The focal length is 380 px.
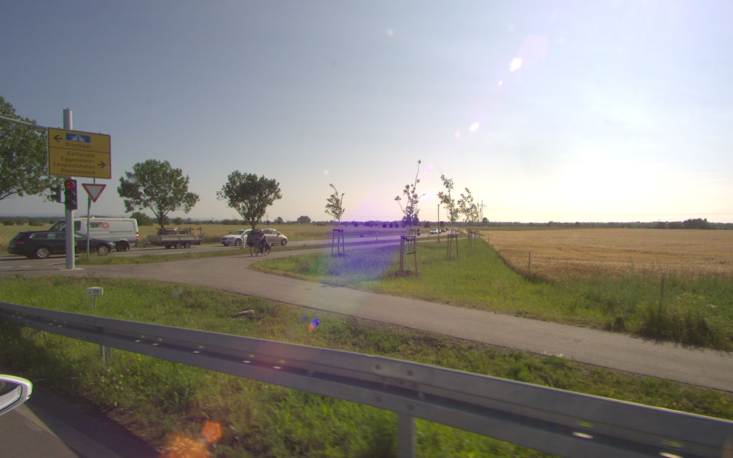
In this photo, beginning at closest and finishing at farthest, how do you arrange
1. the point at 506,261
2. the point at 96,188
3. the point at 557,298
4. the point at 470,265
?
the point at 557,298 < the point at 96,188 < the point at 470,265 < the point at 506,261

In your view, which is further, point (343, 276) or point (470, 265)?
point (470, 265)

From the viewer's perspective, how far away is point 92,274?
42.8 ft

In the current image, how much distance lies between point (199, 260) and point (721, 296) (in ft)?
75.7

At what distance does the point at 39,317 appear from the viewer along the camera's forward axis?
5539mm

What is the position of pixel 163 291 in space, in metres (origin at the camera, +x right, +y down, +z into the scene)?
(-6.03, 1.79, 11.20)

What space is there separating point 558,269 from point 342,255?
45.4 ft

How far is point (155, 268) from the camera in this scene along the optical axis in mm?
16376

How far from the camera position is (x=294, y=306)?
32.5ft

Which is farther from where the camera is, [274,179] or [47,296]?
[274,179]

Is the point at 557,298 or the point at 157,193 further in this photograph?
the point at 157,193

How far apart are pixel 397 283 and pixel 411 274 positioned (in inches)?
101

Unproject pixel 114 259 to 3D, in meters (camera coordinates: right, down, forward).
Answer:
(-12.02, 1.39, 18.06)

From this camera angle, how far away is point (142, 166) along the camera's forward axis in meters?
43.8

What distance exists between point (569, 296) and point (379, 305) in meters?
5.81

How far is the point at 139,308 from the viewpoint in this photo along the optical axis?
319 inches

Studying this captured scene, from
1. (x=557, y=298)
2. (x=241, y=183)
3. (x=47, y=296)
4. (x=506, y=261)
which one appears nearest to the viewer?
(x=47, y=296)

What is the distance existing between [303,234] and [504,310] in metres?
60.8

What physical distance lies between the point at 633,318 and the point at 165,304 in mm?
12579

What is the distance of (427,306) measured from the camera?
10.8 m

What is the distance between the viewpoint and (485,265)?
74.2ft

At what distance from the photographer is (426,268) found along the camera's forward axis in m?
18.9

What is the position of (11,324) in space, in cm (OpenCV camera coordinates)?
(-559, 144, 593)
